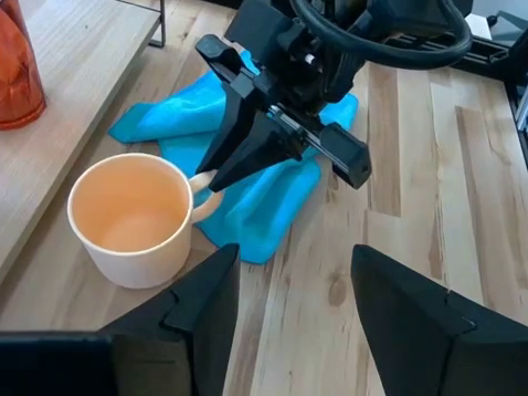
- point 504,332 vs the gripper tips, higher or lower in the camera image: lower
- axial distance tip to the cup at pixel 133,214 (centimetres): 20.7
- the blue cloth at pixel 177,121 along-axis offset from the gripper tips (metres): 0.306
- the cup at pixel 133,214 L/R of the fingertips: left
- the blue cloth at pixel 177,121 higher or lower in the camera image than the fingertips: higher
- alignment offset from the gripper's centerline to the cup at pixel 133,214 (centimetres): 13.6 to the left / 6.8 down
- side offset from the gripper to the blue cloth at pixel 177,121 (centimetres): 11.4 to the left
